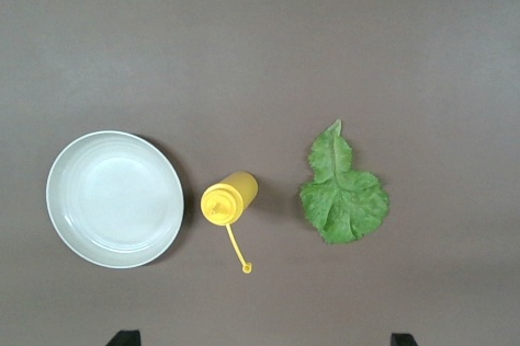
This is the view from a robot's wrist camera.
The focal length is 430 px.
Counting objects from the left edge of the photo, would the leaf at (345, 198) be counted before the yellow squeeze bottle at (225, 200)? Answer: No
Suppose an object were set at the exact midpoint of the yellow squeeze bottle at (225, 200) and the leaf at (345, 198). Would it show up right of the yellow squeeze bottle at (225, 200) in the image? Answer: Yes
